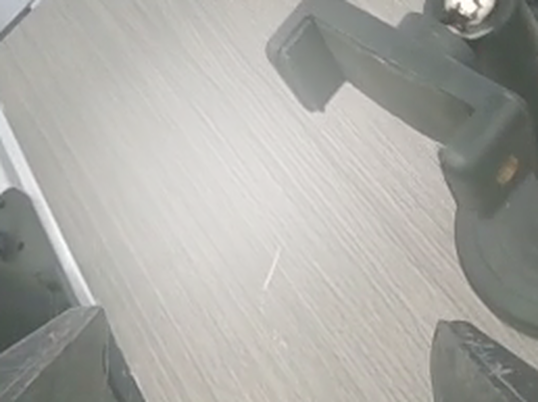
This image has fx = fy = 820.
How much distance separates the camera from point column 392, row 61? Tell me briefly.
Maybe 0.207 metres.

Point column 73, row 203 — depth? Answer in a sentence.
Point column 73, row 203 sits about 0.527 metres away.

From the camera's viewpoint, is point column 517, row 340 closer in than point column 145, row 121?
Yes.

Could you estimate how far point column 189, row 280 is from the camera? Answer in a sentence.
The camera is 0.458 metres from point column 189, row 280.

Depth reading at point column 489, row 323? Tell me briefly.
Close to 0.365 metres.

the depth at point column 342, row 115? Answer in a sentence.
The depth is 0.448 metres.

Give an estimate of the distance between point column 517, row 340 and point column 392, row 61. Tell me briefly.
Roughly 0.195 metres in a straight line.

